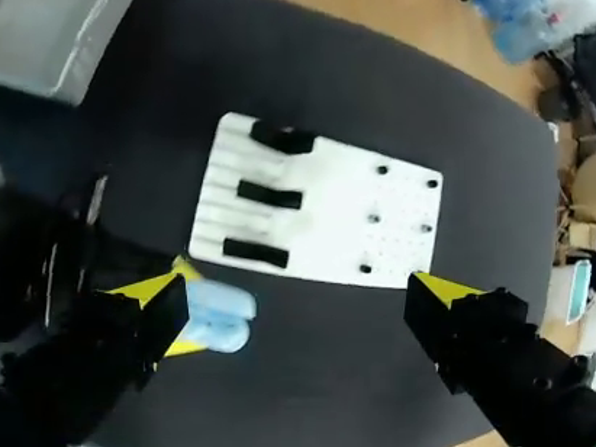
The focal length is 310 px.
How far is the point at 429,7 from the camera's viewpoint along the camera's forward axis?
1.279 m

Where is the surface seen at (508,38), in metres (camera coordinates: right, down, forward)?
(1.316, -1.079, 1.303)

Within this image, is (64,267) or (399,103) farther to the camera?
(399,103)

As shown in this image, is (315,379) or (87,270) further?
(315,379)

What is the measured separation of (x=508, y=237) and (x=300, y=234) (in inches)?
14.10

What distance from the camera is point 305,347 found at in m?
0.350

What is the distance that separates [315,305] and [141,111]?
0.990ft

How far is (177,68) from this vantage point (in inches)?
12.25

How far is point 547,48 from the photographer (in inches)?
45.22

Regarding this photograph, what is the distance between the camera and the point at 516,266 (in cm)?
43.7

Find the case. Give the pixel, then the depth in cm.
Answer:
(216, 321), 17.2 cm

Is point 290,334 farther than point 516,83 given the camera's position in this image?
No

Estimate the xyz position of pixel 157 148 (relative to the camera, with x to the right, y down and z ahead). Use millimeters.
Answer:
(-158, -78, 309)

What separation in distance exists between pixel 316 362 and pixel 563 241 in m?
1.733

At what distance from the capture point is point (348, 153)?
0.353 meters

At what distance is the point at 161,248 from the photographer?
1.026 feet

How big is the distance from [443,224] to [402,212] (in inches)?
2.93

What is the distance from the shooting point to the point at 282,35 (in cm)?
33.9
